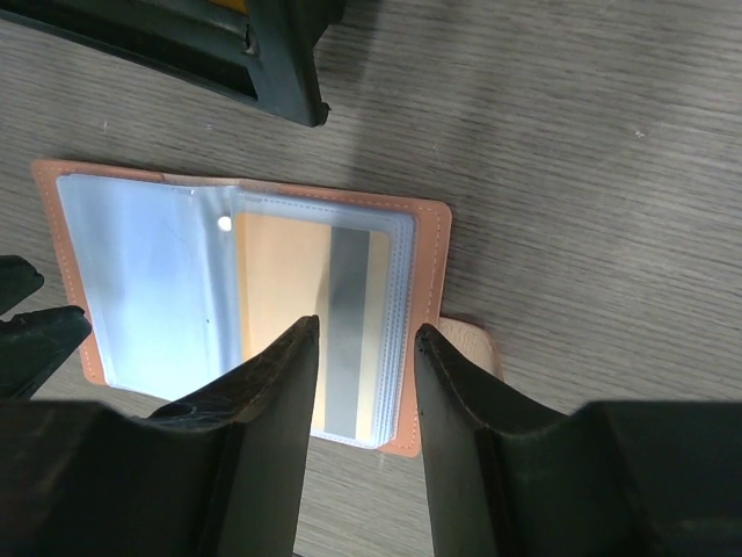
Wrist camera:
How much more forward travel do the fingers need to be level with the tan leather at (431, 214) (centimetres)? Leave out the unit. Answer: 2.6
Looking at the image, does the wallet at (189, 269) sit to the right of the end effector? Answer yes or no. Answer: No
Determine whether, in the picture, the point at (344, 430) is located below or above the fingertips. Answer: Below
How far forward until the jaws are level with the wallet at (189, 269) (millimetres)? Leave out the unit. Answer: 28
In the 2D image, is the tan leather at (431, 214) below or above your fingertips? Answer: Above
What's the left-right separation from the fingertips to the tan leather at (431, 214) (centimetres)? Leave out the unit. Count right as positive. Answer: 2.1
